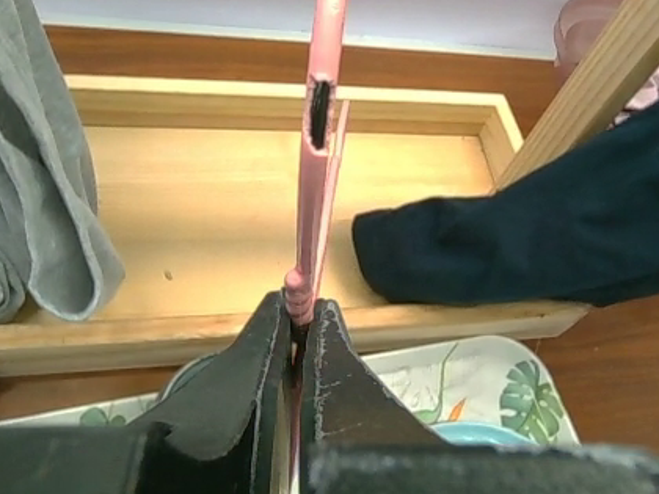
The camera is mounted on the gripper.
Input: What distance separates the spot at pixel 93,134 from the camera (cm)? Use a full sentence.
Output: In camera coordinates, the spot at pixel 93,134 has a depth of 52.9 cm.
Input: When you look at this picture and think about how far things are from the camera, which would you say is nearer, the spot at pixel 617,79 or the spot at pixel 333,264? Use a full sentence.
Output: Weighing the spot at pixel 617,79 against the spot at pixel 333,264 for camera distance, the nearer is the spot at pixel 617,79.
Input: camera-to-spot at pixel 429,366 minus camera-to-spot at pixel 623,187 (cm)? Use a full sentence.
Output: The difference in camera distance, the spot at pixel 429,366 minus the spot at pixel 623,187, is 14.0 cm.
